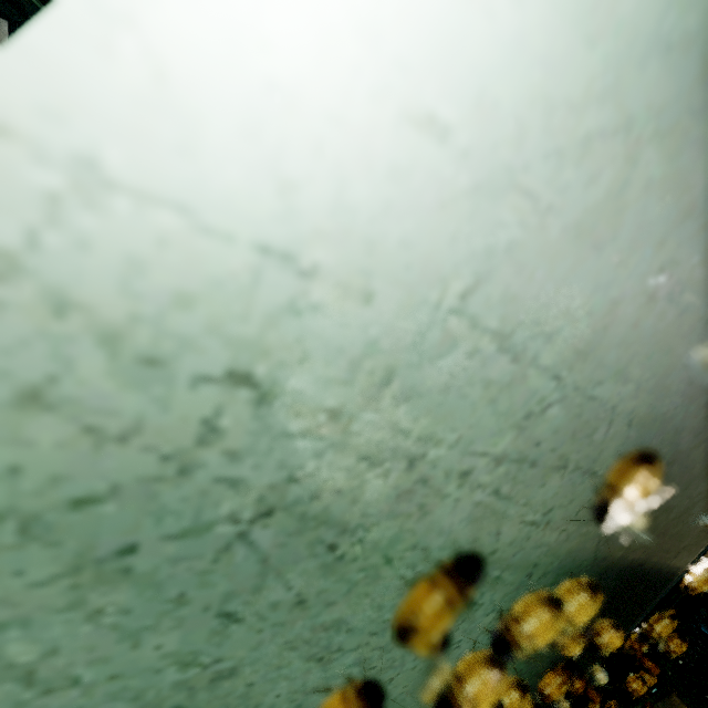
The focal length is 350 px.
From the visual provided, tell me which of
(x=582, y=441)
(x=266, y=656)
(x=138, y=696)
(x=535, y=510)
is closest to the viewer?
(x=138, y=696)

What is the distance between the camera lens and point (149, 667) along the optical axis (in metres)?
0.24

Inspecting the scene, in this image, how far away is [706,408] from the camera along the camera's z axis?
1.32ft

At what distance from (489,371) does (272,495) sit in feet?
0.52

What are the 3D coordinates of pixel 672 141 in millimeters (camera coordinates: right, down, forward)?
(186, -124, 207)

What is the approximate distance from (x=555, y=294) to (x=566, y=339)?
0.14ft

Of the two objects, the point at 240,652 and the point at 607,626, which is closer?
the point at 607,626

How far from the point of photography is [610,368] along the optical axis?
0.95ft

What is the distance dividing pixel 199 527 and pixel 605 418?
1.13 ft

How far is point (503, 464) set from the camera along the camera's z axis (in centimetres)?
29

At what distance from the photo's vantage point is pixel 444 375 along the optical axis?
222 millimetres

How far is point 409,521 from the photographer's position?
280 millimetres

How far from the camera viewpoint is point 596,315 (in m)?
0.25

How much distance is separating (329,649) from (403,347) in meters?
0.30

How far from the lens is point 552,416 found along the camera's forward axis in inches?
11.4

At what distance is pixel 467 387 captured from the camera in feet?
0.77

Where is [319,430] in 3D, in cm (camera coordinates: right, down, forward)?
(-2, 4, 20)

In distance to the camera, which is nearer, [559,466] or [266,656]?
[266,656]

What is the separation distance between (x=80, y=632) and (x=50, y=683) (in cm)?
5

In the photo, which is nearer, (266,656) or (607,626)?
(607,626)

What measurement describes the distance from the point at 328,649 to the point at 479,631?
0.77ft

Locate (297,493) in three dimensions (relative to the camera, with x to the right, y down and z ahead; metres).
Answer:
(-0.04, 0.09, 0.22)

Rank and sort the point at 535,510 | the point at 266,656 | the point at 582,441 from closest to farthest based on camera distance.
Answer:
the point at 266,656 → the point at 582,441 → the point at 535,510
